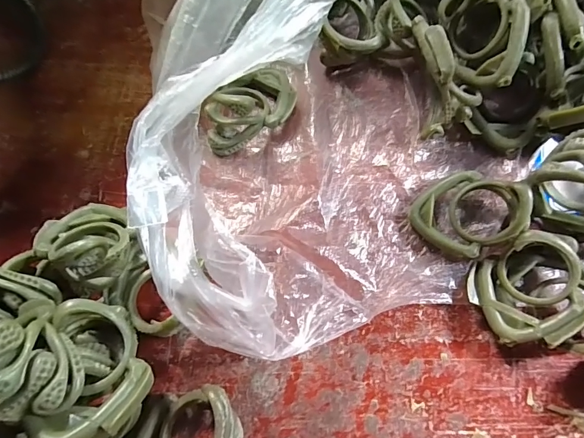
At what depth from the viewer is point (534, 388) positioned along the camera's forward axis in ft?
0.409

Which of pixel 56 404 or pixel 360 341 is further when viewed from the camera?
pixel 360 341

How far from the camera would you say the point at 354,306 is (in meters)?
0.128

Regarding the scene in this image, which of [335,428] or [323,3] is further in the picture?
[335,428]

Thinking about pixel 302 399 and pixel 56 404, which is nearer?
pixel 56 404

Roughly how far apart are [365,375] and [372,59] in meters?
0.127

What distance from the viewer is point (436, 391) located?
0.127 meters

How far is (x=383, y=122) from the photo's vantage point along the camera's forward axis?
0.152 metres

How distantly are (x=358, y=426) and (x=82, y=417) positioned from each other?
0.274 feet

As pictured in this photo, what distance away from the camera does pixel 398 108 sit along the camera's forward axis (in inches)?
6.01

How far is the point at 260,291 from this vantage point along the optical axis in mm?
97

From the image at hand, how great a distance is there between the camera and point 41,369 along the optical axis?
9.2cm

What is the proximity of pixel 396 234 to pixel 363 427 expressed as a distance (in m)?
0.068

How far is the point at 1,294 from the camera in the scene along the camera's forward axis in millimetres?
118

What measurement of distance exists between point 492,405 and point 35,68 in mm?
223

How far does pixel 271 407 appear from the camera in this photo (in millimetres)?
130

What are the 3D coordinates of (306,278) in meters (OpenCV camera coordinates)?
(0.005, 0.020, 0.129)

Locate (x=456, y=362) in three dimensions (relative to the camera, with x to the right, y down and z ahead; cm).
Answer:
(5.7, 5.0, 12.9)

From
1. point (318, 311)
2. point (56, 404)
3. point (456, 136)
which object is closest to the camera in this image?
point (56, 404)

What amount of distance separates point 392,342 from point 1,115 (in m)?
0.184

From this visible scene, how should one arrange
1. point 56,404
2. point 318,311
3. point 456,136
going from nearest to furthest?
point 56,404
point 318,311
point 456,136

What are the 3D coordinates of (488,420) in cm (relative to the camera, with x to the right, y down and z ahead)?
(6.6, 6.8, 12.4)

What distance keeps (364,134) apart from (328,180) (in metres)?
0.026
